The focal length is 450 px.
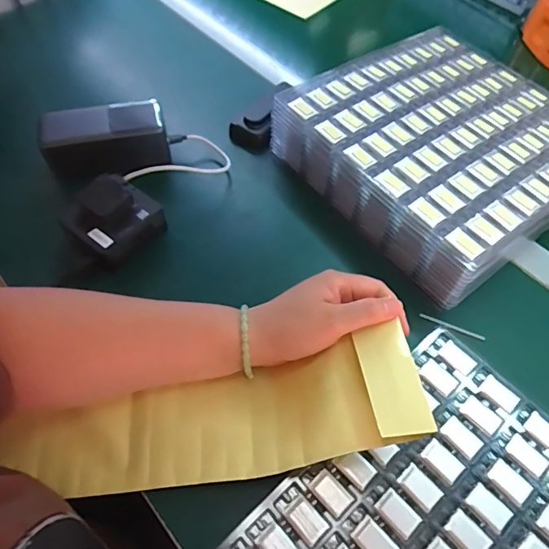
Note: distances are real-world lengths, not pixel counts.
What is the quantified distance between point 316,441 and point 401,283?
7.55 inches

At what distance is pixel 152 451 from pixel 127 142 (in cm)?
32.0

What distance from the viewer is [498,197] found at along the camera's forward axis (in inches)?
16.17

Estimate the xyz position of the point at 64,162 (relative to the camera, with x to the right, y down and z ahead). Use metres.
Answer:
(-0.231, -0.123, 0.500)

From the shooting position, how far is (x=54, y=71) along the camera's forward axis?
743 mm

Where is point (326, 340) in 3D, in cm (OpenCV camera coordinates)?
(4.0, 5.1, 35.0)

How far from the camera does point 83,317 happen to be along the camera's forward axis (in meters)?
0.373

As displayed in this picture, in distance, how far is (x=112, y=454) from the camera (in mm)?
356

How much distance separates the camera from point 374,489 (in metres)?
0.342

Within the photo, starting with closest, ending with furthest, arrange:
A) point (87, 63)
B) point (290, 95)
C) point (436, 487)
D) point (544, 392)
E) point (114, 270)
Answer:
point (436, 487), point (544, 392), point (114, 270), point (290, 95), point (87, 63)

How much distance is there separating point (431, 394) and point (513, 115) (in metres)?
0.312

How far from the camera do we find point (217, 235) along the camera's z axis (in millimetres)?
488

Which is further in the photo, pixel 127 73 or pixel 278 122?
pixel 127 73

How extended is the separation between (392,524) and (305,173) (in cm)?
34.5

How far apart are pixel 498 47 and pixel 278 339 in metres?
0.698

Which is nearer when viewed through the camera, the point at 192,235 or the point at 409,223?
the point at 409,223

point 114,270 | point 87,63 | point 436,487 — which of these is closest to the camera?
point 436,487

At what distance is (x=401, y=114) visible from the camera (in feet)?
1.529

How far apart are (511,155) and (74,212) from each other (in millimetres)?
426

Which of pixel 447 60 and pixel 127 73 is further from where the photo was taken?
pixel 127 73

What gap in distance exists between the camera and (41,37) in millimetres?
716

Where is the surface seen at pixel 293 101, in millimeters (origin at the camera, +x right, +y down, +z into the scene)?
(20, -181, 475)

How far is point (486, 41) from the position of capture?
0.771 m
